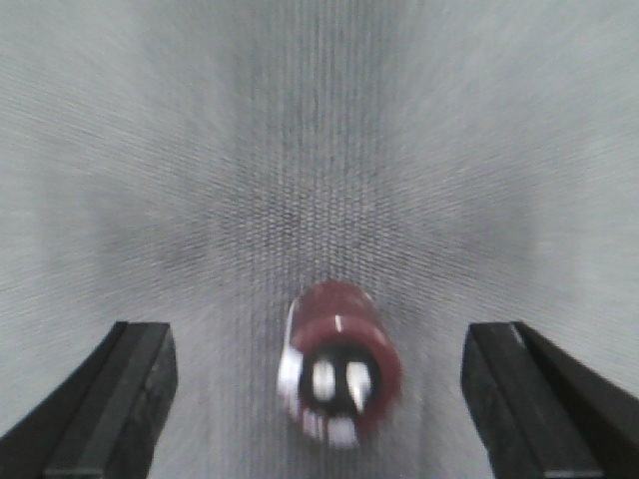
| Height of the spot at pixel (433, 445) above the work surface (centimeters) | 0.0 |
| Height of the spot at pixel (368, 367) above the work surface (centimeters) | 4.4 |
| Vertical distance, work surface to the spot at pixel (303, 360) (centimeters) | 4.3 |
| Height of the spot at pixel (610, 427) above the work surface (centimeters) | 9.6 |
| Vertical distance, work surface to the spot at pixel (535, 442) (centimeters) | 9.1 |
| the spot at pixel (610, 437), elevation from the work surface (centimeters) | 9.7 |
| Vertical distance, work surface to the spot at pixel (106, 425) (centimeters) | 8.6 |
